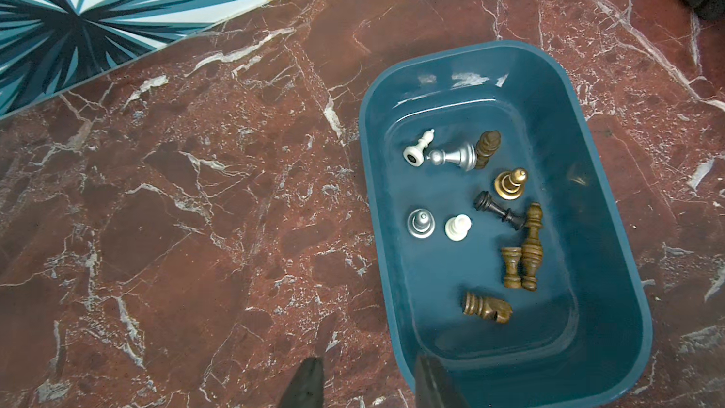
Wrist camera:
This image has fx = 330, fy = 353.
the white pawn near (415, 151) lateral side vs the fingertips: right
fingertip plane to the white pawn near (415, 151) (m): 0.214
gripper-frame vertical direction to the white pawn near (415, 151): down
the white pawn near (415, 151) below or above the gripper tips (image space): above
